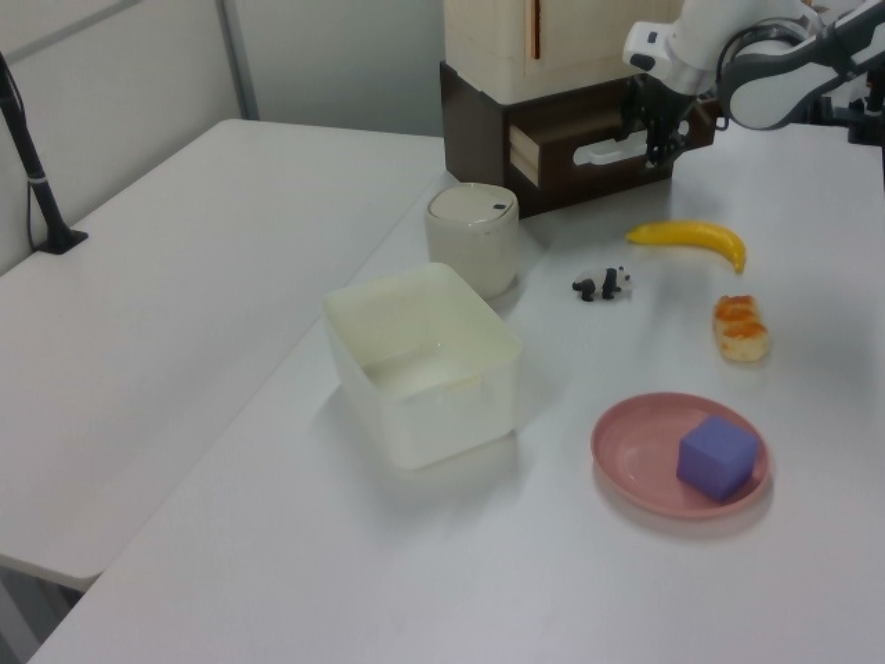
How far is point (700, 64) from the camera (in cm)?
108.2
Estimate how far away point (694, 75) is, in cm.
109.7
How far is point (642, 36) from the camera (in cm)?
112.5
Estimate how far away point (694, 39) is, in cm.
105.7
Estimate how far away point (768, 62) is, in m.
0.972
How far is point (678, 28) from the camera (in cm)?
108.0
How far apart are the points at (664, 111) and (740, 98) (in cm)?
18.3
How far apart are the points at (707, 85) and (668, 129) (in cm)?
9.4
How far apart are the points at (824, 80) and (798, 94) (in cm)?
3.1
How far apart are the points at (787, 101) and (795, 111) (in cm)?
2.1
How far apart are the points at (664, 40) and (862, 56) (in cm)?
27.0
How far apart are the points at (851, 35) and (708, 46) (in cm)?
18.8
